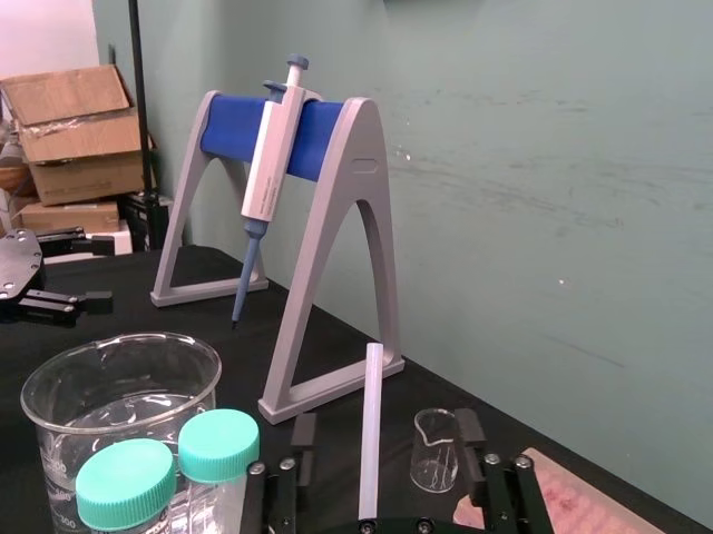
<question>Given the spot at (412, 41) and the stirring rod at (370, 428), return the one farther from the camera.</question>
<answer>The spot at (412, 41).</answer>
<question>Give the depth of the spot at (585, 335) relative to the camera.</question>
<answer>61 cm.</answer>
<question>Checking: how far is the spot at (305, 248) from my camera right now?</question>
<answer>36 cm.</answer>
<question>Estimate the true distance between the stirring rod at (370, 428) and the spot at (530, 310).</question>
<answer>57 cm.</answer>
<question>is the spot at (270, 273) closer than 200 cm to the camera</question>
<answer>Yep.</answer>
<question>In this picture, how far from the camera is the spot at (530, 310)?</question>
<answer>67 cm.</answer>
